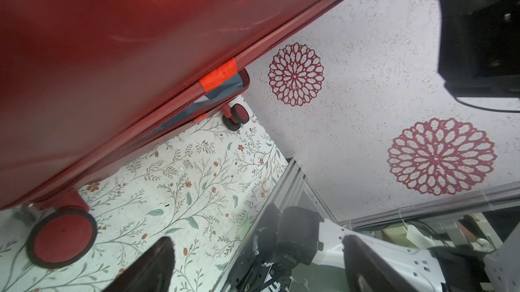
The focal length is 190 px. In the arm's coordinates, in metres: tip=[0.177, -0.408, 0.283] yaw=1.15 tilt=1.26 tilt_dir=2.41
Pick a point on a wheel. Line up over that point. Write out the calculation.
Wheel: at (59, 240)
Spot straight below the gripper: (120, 279)
Offset right in the picture: about -0.079 m
Offset up in the picture: about 0.030 m
Picture right, in the arm's axes = (cos(yaw), sin(yaw)) = (cos(1.15), sin(1.15)) = (0.408, 0.913)
Picture up, in the arm's axes = (-sin(yaw), cos(yaw)) = (-0.913, 0.408)
Move = offset right * picture right + offset up * picture up = -0.079 * (0.408, 0.913) + 0.030 * (-0.913, 0.408) = (-0.060, -0.060) m
New position = tip + move = (0.177, -0.408) + (-0.060, -0.060) = (0.117, -0.468) m
Distance to move = sqrt((-0.060)^2 + (-0.060)^2) = 0.085 m
Lined up before moving (within 0.02 m)? 0.085 >= 0.02, so no
